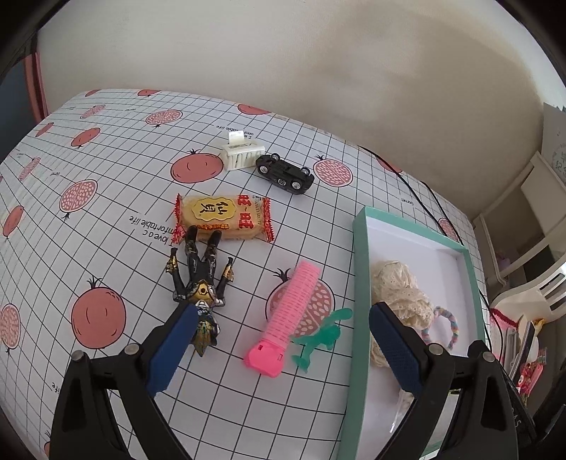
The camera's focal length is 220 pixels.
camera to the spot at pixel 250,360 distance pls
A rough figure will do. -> 14 cm
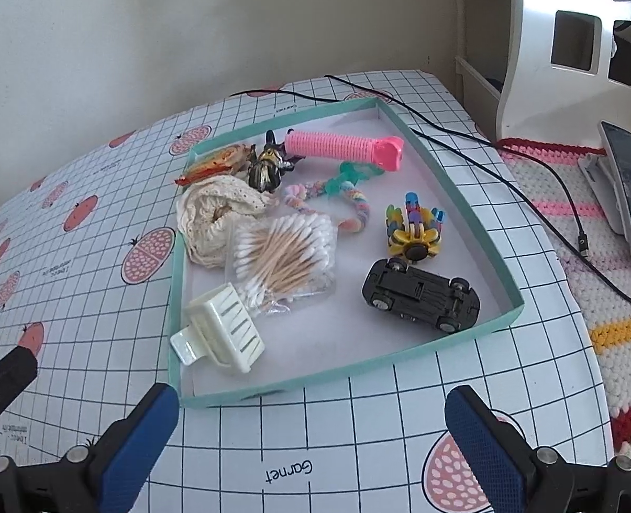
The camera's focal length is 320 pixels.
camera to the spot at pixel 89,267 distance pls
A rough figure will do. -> 31 cm
